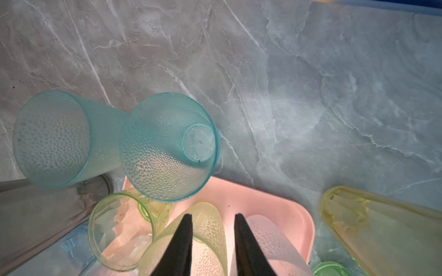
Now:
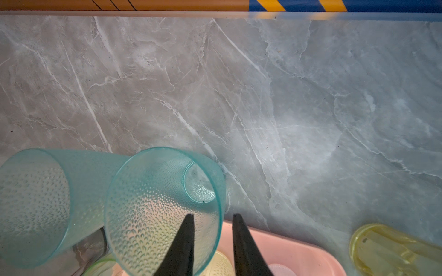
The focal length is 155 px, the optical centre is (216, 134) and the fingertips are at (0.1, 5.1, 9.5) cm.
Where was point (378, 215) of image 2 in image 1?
[345, 179]
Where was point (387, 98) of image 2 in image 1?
[367, 80]
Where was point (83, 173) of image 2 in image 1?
[99, 116]
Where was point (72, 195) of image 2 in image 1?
[91, 132]
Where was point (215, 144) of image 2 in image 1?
[213, 112]
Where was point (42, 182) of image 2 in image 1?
[56, 127]
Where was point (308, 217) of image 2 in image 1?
[288, 178]
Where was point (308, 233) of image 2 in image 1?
[287, 192]
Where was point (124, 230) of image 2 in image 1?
[134, 163]
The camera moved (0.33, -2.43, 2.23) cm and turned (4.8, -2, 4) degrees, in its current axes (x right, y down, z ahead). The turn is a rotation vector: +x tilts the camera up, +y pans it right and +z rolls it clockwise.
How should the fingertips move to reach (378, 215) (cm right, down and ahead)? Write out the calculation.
In image 1: (345, 179)
Lens distortion: small
Corrected for the turn = (345, 179) rotated by (-4.8, 2, -4) degrees = (362, 185)
Disparity in y = 185 - 215 = -30 px
Pixels from centre = 185 - 134 = 51 px
Depth = (focal length * move down - pixels from centre * move ahead) / disparity = (155 * (-2.43) - 51 * 2.23) / (-30) = (-376.65 - 113.73) / (-30) = -490.38 / (-30) = 16.3 cm
Right of the camera: about 17.1 cm
Down from the camera: about 8.0 cm
From the fingertips = (right, down, depth) - fingertips = (17.1, 8.0, 16.3) - (0.1, 5.1, 9.5) = (17.0, 2.9, 6.8) cm
Would the fingertips close on that exact spot? no
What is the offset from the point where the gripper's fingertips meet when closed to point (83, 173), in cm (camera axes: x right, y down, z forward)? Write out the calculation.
In image 1: (99, 116)
Lens distortion: small, but non-square pixels can throw off triangulation
Depth by eye: about 12.1 cm
Right of the camera: about -10.3 cm
Down from the camera: about 2.8 cm
From the fingertips = (right, down, depth) - fingertips = (-10.3, 2.8, 12.1) - (0.1, 5.1, 9.5) = (-10.4, -2.3, 2.6) cm
Would the fingertips close on that exact spot? no
